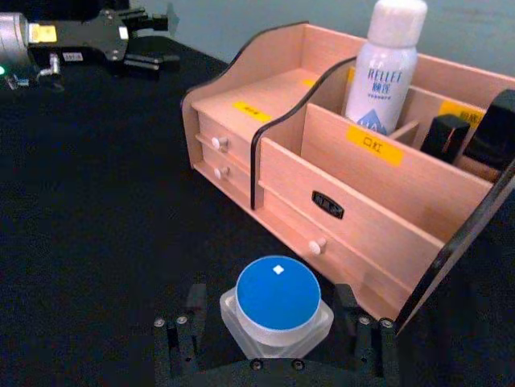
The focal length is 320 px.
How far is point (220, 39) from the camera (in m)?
0.666
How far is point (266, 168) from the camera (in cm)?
28.3
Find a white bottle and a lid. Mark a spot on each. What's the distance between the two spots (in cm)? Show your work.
White bottle: pixel (387, 58), depth ≈ 22.8 cm
Lid: pixel (397, 19), depth ≈ 21.4 cm
Difference in the image plane ≈ 2.1 cm
Depth difference = 22.8 - 21.4 = 1.4 cm
Distance = sqrt(difference in the image plane^2 + depth difference^2) = sqrt(2.1^2 + 1.4^2) = 2.5 cm
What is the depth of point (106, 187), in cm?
36.2
